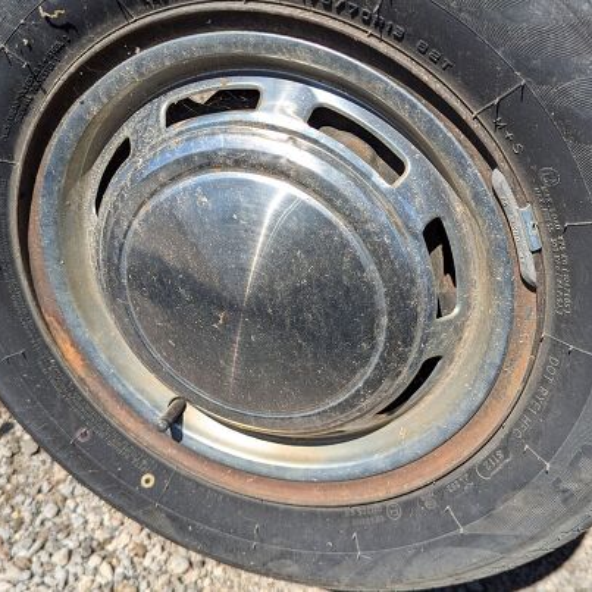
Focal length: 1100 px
closer to camera: the steel wheel rim or the dusty hubcap at (272,263)?
The closer one is the dusty hubcap.

Can I get the width of the hubcap center dome? In mm, please. Roughly is fine.
Looks like 172 millimeters.

distance camera the hubcap center dome
In mm, please. Roughly is fine.
673 millimeters, roughly.

Could a parallel gripper set to 200 millimeters close around the dusty hubcap at (272,263)? Reply YES or NO.
NO

Could you tell me the width of the steel wheel rim? In mm, please. Roughly is fine.
Somewhere near 331 millimeters.

